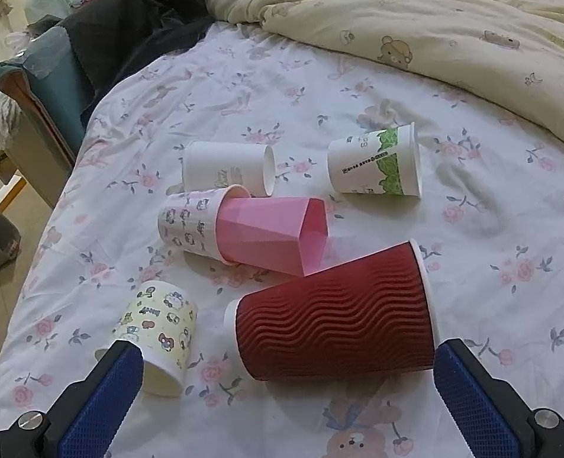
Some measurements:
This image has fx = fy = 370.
Question: Point (530, 69) — depth?
Answer: About 0.319m

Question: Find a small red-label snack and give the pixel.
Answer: Small red-label snack not visible

Question: depth of the green-banded cup
Answer: About 0.314m

Question: Locate a plain white cup with one point.
Answer: (227, 167)

Question: What's the z-distance of point (137, 225) from the camera?
Answer: About 0.404m

Question: Locate the yellow cartoon cup and estimate the distance from the camera (m).
Answer: (158, 334), 0.238m

